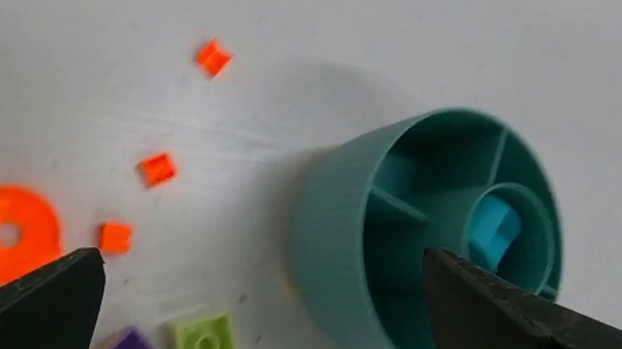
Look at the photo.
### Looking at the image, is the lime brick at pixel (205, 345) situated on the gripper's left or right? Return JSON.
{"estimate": "left"}

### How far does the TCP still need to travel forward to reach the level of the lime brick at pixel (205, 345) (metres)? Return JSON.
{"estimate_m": 0.043}

